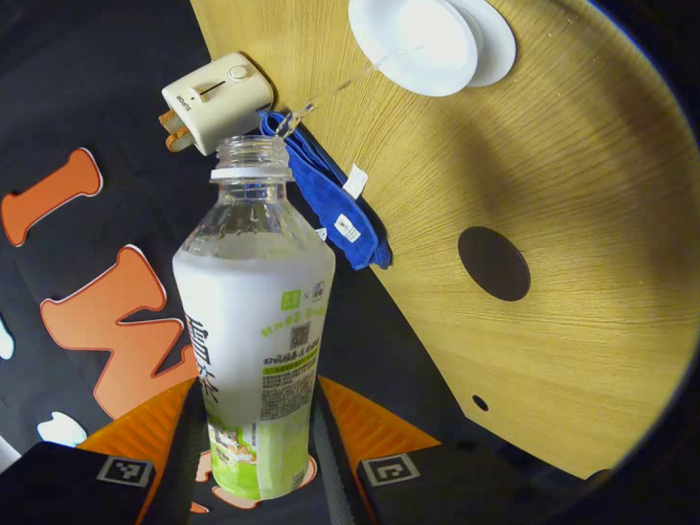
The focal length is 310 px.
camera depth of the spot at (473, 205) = 29.2 cm
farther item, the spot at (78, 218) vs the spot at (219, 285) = The spot at (78, 218)
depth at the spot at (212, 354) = 8.7 cm
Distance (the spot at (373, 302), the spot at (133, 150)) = 60.6 cm
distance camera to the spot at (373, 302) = 63.2 cm
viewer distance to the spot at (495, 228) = 28.7 cm
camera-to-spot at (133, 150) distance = 45.2 cm
